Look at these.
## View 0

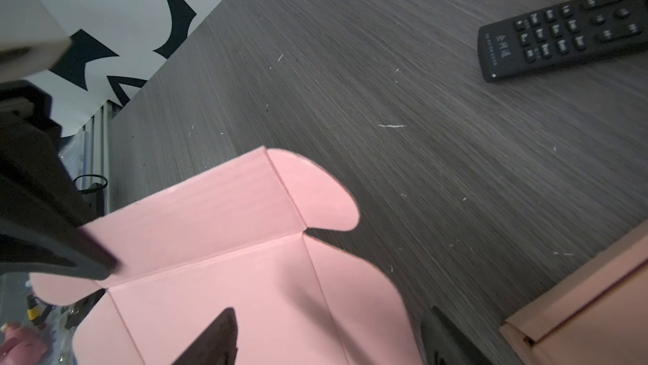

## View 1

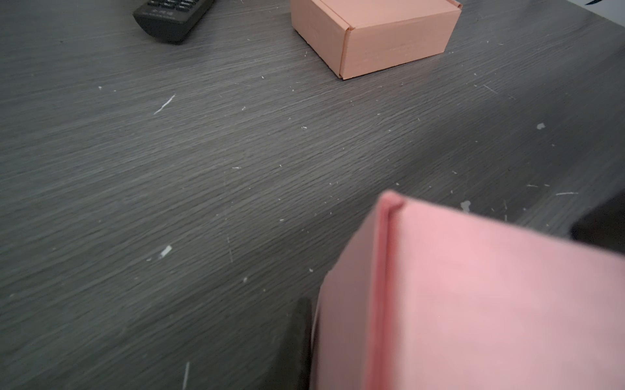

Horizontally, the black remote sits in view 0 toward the right.
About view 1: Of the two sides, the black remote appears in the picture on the left.
